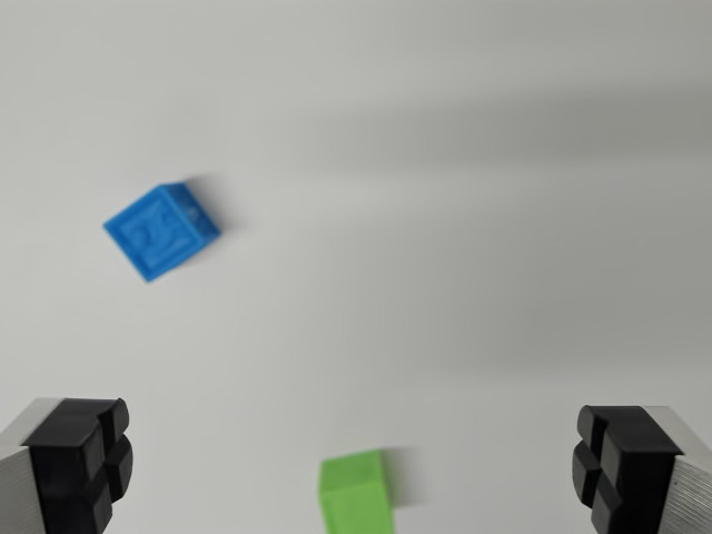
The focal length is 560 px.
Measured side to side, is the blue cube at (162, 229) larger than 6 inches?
no
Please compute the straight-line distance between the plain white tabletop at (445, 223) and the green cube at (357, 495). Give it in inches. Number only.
9.1
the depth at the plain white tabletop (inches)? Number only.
18.3
